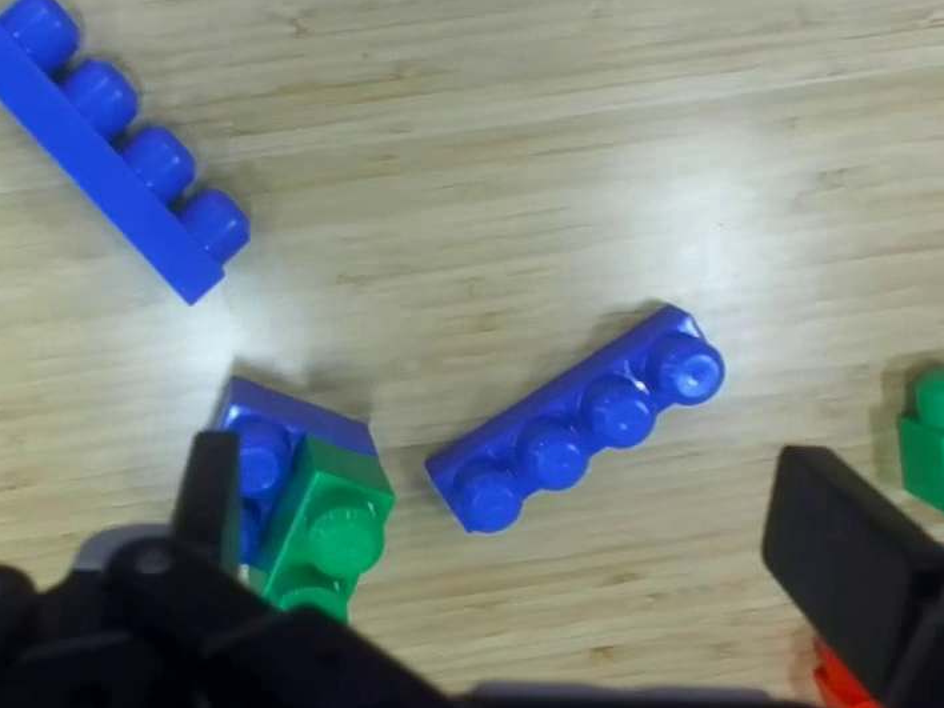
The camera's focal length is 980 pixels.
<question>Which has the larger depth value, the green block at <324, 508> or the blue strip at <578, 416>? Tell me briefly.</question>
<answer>the blue strip</answer>
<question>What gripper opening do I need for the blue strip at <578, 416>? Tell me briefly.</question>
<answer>About 3.5 centimeters.</answer>
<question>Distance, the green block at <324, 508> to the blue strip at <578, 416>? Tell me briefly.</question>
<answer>Around 12.3 centimeters, point to point.</answer>
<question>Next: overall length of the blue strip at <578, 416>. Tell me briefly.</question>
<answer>Around 12.2 centimeters long.</answer>
